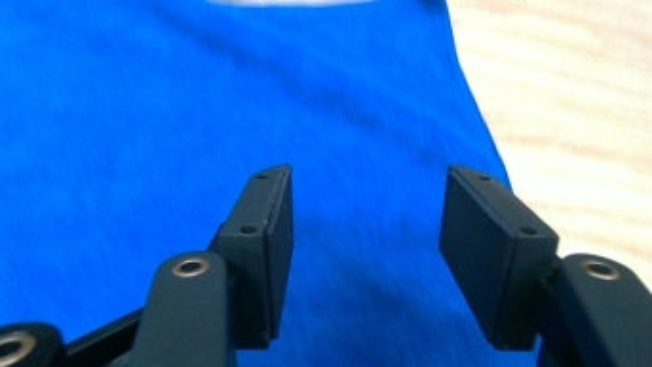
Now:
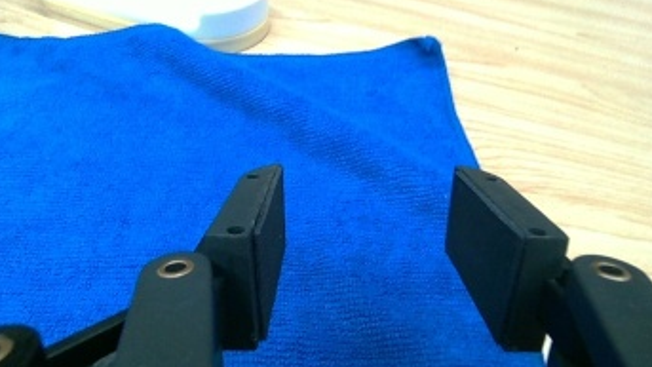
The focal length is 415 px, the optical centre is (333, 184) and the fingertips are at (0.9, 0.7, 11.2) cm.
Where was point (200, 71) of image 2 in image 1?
[189, 22]
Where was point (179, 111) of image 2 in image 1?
[167, 63]
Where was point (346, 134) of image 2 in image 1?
[345, 87]
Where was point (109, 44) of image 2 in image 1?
out of view
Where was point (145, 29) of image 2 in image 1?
out of view
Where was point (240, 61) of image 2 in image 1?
[231, 12]
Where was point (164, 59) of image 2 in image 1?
[150, 10]
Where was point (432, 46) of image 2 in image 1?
out of view
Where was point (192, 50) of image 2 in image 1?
[180, 0]
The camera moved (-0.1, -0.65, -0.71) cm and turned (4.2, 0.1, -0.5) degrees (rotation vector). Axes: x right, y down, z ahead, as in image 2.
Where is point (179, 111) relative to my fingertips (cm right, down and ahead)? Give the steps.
Match in image 1: (167, 63)
Lens distortion: small
Without the rotation = (167, 63) rotated by (-4.2, -0.1, 0.5) degrees = (170, 94)
Disparity in y = 94 − 111 = -17 px
Pixels from centre = 94 − 184 = -90 px
Depth = (focal length × move down − pixels from centre × move ahead) / disparity = (415 × (-0.65) − (-90) × (-0.71)) / (-17) = (-269.75 − 63.9) / (-17) = -333.65 / (-17) = 19.6 cm
Right of the camera = (x − centre x) × depth / focal length = (179 − 333) × 19.6 / 415 = -7.3 cm
Down from the camera = (y − centre y) × depth / focal length = (111 − 184) × 19.6 / 415 = -3.4 cm
From the fingertips = (right, down, depth) − fingertips = (-7.3, -3.4, 19.6) − (0.9, 0.7, 11.2) = (-8.2, -4.1, 8.4) cm
Would the fingertips close on that exact spot? no
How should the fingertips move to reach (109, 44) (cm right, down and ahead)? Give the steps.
Match in image 1: out of view, so can't triangulate
Depth ≈ 22.8 cm
Right of the camera ≈ -12.5 cm
Down from the camera ≈ -7.7 cm
From the fingertips = (right, down, depth) − fingertips = (-12.5, -7.7, 22.8) − (0.9, 0.7, 11.2) = (-13.4, -8.4, 11.6) cm
Would the fingertips close on that exact spot? no
